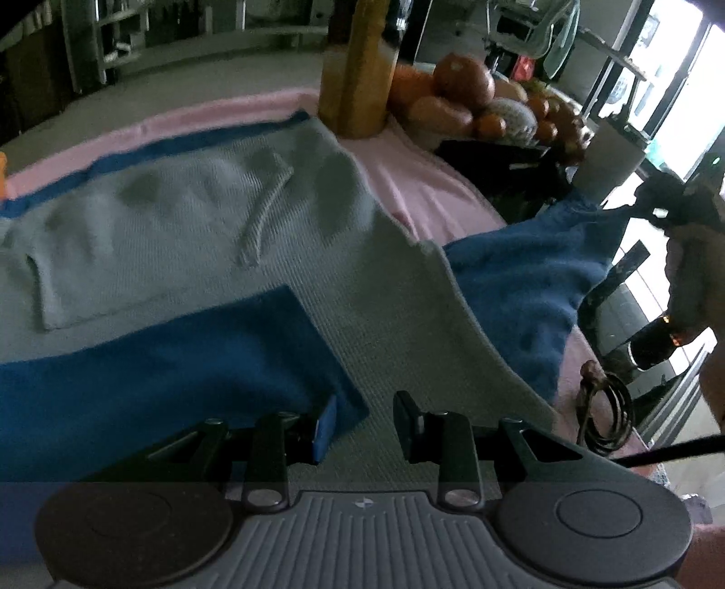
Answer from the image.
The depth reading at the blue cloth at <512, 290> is 255 mm.
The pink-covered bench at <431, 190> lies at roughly 327 mm from the camera.
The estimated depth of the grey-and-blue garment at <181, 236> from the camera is 240 mm.
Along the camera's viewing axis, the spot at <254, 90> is 1222 mm out.
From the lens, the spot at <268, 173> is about 287 mm away.
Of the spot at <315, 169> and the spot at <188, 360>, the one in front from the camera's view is the spot at <188, 360>.
